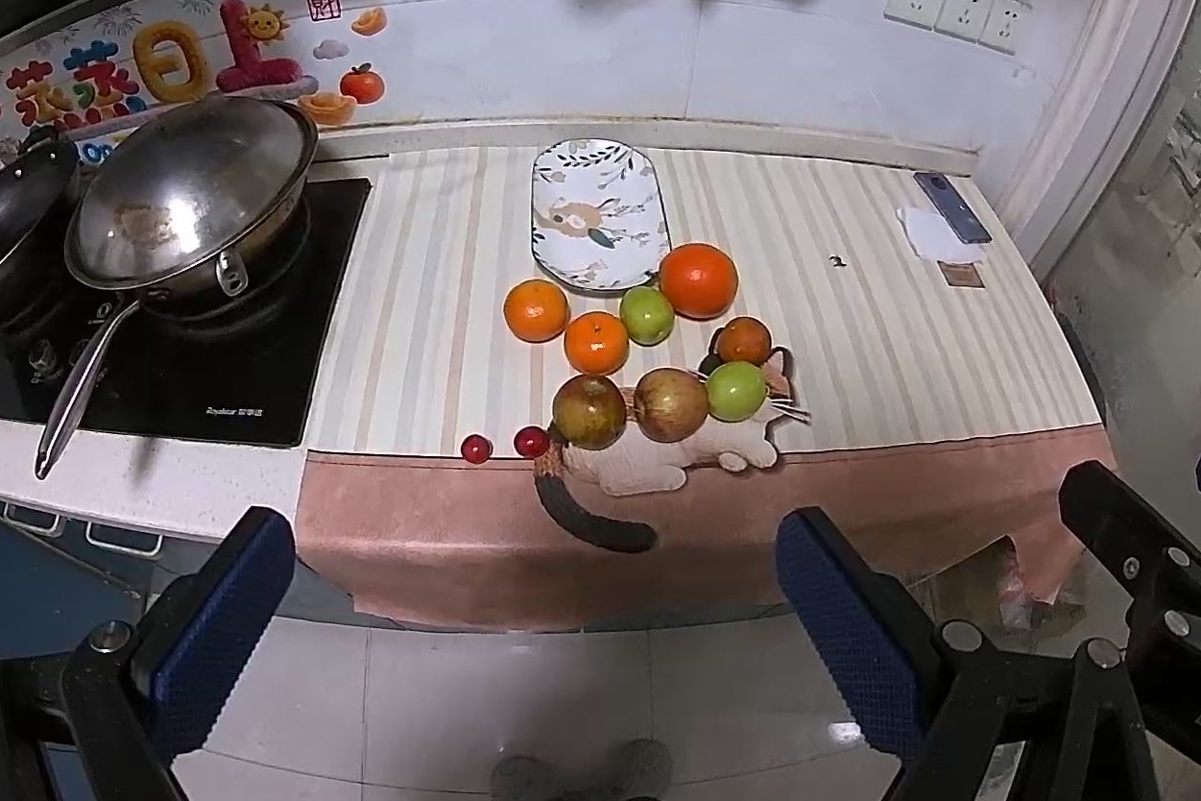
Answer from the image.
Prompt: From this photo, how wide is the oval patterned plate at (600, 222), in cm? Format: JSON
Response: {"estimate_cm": 16.0}

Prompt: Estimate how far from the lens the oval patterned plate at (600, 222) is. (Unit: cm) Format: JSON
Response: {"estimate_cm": 70.2}

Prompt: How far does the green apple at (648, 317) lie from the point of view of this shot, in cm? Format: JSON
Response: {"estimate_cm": 57.4}

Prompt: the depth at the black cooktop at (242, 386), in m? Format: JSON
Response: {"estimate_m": 0.575}

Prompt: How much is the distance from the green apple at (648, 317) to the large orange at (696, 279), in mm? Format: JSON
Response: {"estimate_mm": 65}

